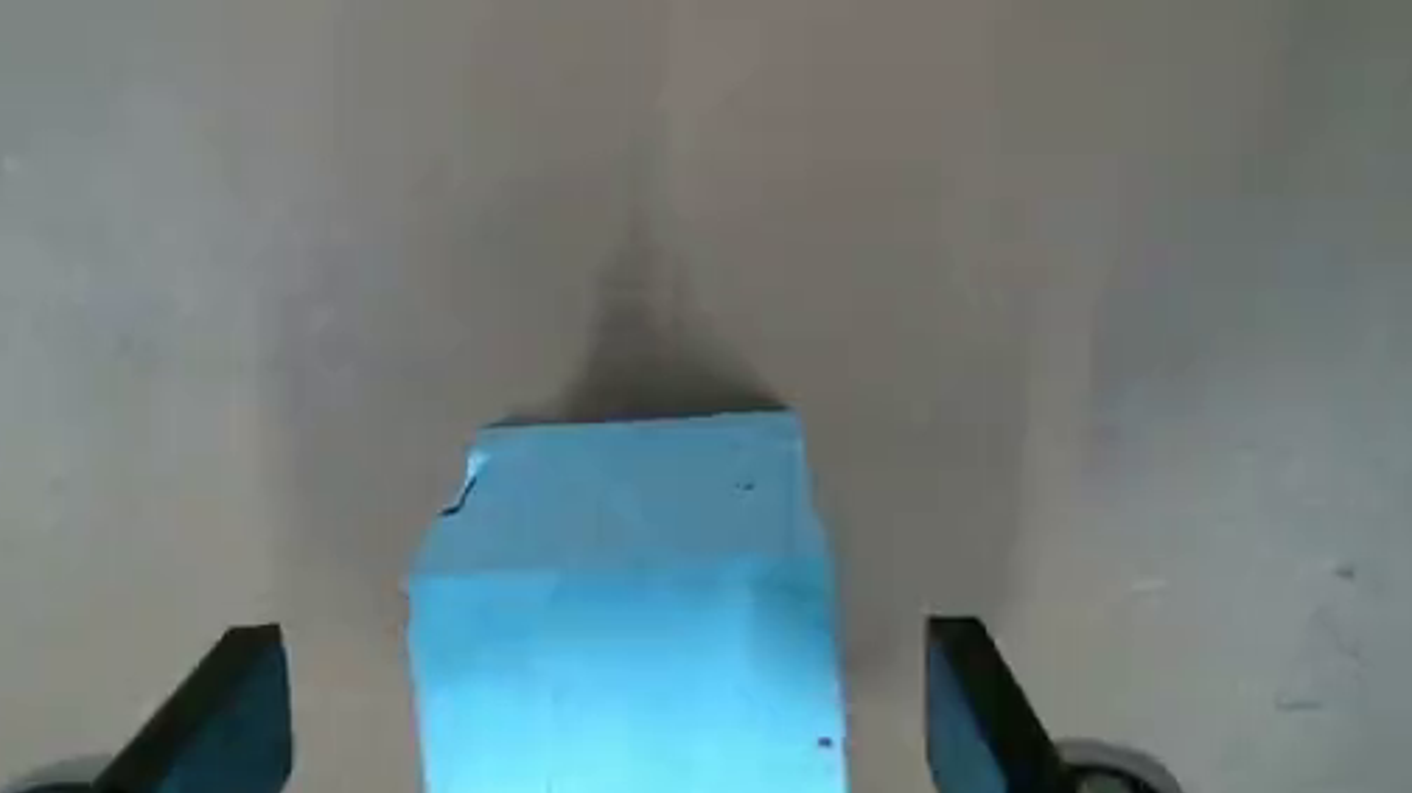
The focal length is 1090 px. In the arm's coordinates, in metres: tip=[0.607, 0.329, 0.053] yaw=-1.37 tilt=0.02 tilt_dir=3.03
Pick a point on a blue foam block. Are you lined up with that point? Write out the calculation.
Blue foam block: at (631, 696)
Going straight down, the gripper lands at: (616, 628)
Error right in the picture ≈ 0.002 m
Error up in the picture ≈ -0.004 m
Picture right, in the arm's axes = (cos(yaw), sin(yaw)) = (cos(-1.37), sin(-1.37)) = (0.199, -0.980)
Picture up, in the arm's axes = (-sin(yaw), cos(yaw)) = (0.980, 0.199)
Move = error right × picture right + error up × picture up = 0.002 × (0.199, -0.980) + (-0.004) × (0.980, 0.199) = (-0.004, -0.003) m
New position = tip + move = (0.607, 0.329) + (-0.004, -0.003) = (0.603, 0.326) m
Length of the move = √((-0.004)² + (-0.003)²) = 0.005 m
Lined up (within 0.02 m)? 0.005 < 0.02, so yes
